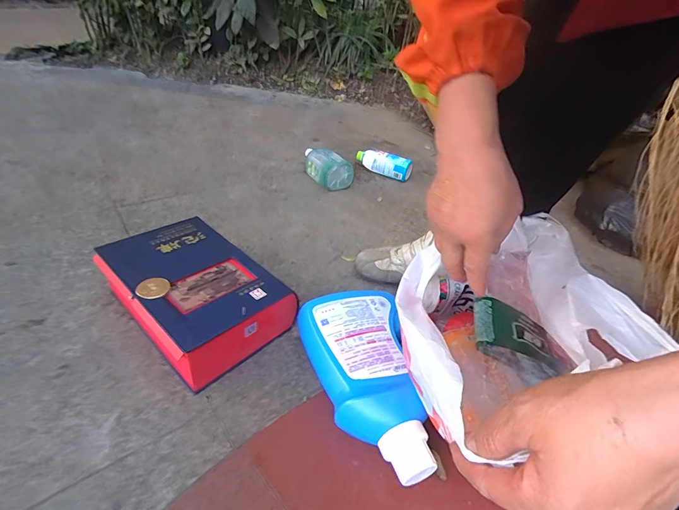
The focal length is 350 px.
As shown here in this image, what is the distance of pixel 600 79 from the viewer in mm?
407

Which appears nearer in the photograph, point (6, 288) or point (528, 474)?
point (528, 474)

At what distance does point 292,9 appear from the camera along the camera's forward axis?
207.7 cm

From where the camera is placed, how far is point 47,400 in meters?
0.470

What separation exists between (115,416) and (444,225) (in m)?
0.479

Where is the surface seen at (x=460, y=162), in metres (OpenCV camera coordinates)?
(0.101, -0.078, 0.295)

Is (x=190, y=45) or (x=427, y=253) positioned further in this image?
(x=190, y=45)

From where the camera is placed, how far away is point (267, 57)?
2083mm

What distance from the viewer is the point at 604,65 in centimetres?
40.1

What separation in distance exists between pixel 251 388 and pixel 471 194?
41.1cm

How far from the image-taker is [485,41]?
0.276 metres

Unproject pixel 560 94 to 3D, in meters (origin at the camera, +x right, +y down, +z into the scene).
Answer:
(0.266, -0.193, 0.424)

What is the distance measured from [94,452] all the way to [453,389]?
1.441 ft

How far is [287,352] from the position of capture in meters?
0.574

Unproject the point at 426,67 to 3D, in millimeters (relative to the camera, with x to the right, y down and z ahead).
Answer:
(76, -163, 306)

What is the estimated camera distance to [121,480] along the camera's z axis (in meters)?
0.408

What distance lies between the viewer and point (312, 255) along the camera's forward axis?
0.789m

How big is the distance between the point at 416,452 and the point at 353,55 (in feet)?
7.180

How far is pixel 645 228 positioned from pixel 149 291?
35.74 inches

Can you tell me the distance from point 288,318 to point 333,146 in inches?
37.49

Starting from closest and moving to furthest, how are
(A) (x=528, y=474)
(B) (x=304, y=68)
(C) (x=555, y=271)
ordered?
(A) (x=528, y=474) < (C) (x=555, y=271) < (B) (x=304, y=68)

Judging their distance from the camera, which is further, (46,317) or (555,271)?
(46,317)

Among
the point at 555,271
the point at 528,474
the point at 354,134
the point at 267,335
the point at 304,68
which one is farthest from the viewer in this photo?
the point at 304,68
